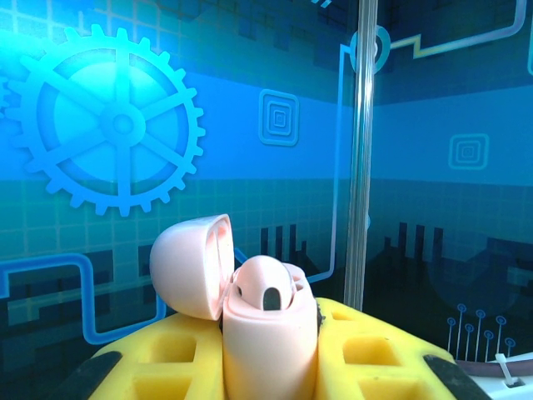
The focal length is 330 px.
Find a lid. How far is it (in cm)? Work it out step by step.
Location: (191, 256)
Edge pixels: (189, 221), (195, 316)
Size in pixels = √((195 - 189)² + (316 - 221)²) = 95 px
Physical size ≈ 2.1 cm
Distance from the camera = focal length · physical size / size in pixels = 330 · 2.1 / 95 = 7.3 cm
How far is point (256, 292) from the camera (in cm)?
6.7
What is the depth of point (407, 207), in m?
0.800
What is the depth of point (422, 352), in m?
0.063
